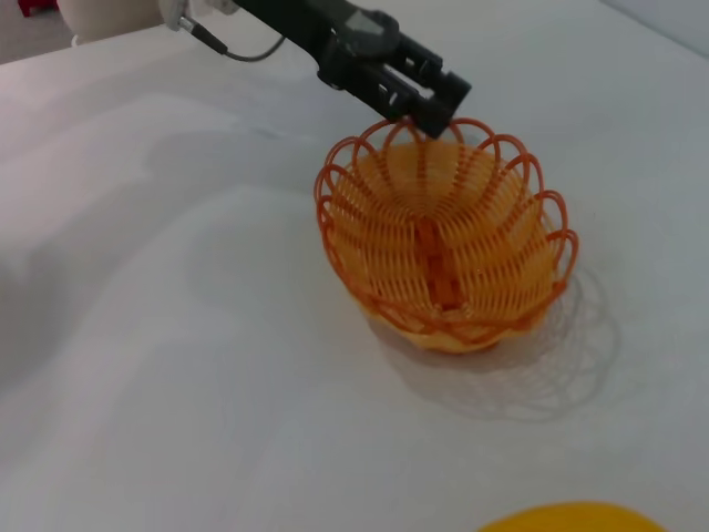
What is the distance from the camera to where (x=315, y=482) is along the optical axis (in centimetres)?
28.2

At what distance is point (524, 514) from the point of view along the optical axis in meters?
0.25

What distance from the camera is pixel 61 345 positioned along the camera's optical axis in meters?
0.36

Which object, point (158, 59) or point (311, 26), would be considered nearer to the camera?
point (311, 26)

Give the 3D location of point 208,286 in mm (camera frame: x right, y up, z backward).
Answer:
(-87, -11, -383)

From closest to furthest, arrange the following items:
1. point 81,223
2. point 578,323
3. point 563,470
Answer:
point 563,470 < point 578,323 < point 81,223

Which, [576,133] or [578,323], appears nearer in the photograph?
[578,323]

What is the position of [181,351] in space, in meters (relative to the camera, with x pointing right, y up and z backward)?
(-0.093, -0.043, -0.347)

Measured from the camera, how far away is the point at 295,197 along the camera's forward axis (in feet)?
1.44

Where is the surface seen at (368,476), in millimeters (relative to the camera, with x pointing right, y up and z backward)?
(3, -87, -282)

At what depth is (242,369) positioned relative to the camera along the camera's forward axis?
1.093 ft

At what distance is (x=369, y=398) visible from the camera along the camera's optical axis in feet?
1.02

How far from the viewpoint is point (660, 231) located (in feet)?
1.24

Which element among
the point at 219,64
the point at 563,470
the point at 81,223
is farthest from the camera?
the point at 219,64

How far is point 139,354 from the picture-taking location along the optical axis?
349 millimetres

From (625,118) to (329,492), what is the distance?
33.6cm

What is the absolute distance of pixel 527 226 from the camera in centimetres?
35.9

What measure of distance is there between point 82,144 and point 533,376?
0.39 metres

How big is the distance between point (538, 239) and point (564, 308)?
0.04 m

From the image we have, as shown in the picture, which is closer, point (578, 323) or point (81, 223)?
point (578, 323)

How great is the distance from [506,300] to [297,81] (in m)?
0.32

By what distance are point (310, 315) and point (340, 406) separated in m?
0.06

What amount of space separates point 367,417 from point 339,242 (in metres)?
0.10
